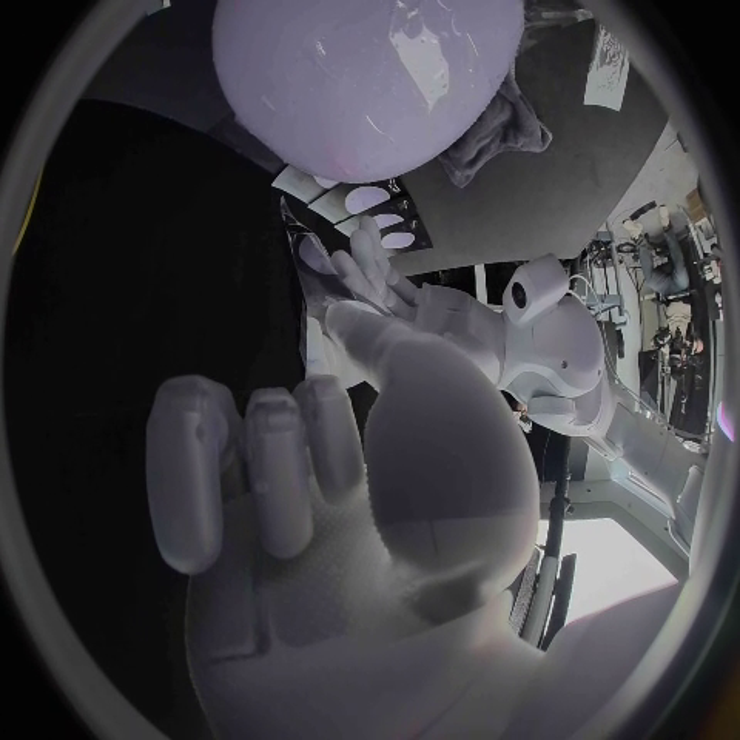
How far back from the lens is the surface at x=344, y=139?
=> 0.074 m
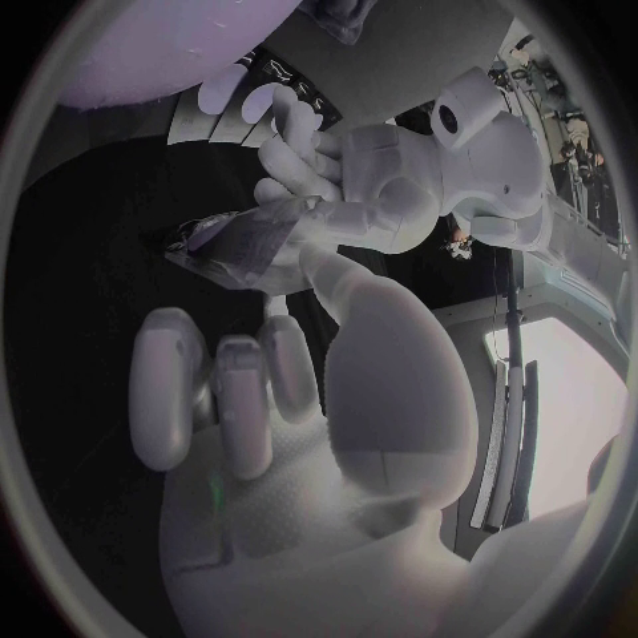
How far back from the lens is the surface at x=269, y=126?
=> 0.265 m
